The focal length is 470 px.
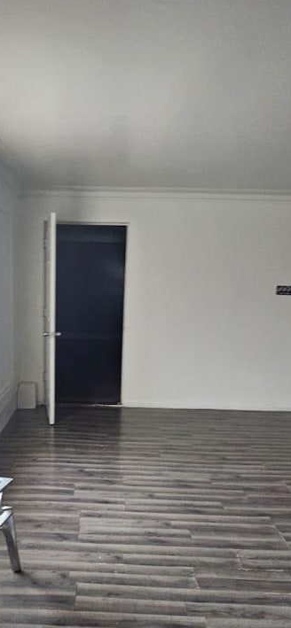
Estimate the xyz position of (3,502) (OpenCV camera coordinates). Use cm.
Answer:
(-93, 125, 291)

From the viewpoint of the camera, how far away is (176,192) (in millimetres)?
5401

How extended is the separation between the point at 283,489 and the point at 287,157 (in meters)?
2.57

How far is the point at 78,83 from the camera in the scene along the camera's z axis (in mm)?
2606

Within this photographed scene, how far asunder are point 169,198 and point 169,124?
2165 mm

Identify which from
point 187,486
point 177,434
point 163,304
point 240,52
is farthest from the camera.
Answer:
point 163,304

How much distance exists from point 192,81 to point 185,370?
137 inches

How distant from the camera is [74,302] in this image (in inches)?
222

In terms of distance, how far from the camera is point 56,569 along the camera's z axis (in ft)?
7.19

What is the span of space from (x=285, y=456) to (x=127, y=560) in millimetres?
2192

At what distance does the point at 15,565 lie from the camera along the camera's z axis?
2.14m

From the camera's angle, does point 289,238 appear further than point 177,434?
Yes

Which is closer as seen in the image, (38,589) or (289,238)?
(38,589)

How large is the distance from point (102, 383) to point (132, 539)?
3.18 metres

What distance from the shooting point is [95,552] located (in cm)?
238

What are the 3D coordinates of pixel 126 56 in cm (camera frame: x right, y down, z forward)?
(-10, -112, 229)

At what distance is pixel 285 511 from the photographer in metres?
3.04

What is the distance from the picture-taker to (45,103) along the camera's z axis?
2.88 m

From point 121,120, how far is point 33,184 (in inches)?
91.3

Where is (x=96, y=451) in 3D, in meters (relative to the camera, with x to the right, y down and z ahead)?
(-0.43, 1.21, 3.96)

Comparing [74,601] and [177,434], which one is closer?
[74,601]

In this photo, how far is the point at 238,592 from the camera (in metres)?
2.16

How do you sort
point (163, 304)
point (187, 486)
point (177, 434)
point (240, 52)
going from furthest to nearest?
point (163, 304)
point (177, 434)
point (187, 486)
point (240, 52)
